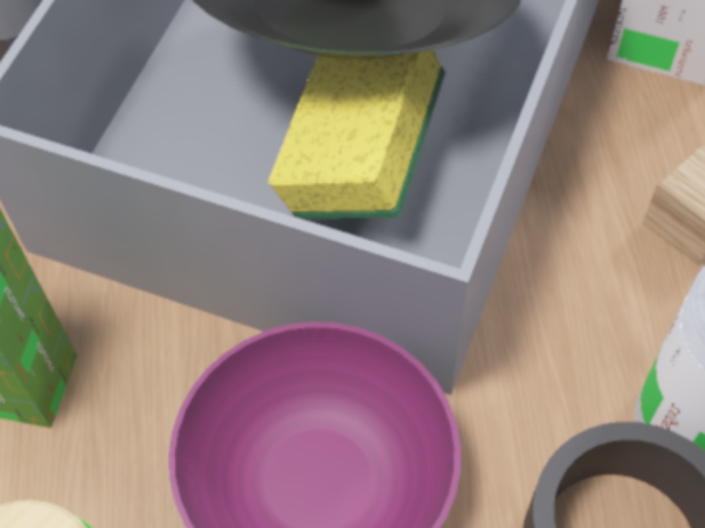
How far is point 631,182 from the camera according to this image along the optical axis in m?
0.66

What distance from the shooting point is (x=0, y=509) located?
16.22 inches

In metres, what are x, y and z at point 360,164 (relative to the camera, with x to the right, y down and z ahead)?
(0.004, -0.052, 0.578)

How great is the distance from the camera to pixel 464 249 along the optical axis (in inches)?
25.00

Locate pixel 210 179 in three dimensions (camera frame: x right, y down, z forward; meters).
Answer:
(-0.085, -0.051, 0.664)

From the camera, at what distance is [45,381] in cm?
56.6

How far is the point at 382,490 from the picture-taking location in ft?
1.84

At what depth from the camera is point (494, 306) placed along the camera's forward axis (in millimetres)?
619

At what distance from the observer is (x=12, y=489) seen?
1.864 feet

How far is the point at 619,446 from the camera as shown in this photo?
0.53 meters

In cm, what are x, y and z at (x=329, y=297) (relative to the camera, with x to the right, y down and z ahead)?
(-1.1, 1.7, 55.0)

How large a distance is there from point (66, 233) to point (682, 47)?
1.239ft

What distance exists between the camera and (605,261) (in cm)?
63.3

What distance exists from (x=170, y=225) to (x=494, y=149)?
21.9 cm
